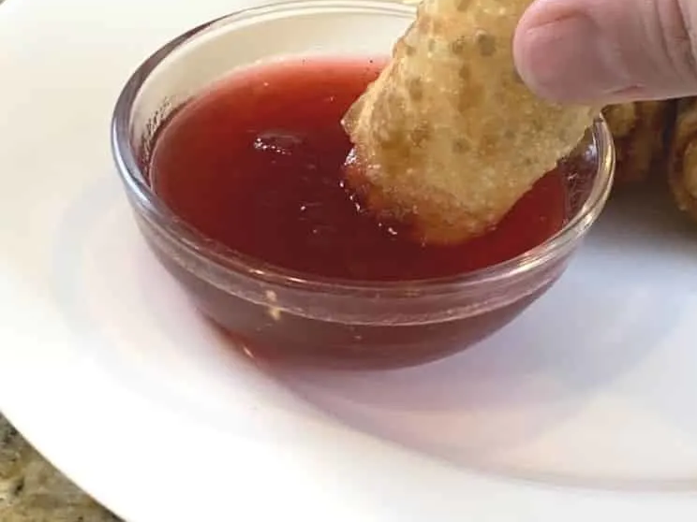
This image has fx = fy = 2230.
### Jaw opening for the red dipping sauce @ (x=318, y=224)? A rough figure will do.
The red dipping sauce @ (x=318, y=224) has a width of 70 mm.

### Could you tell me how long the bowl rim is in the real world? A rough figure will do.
Taking its longest dimension, the bowl rim measures about 80 mm.

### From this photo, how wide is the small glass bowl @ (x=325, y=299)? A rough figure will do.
The span of the small glass bowl @ (x=325, y=299) from edge to edge is 75 mm.

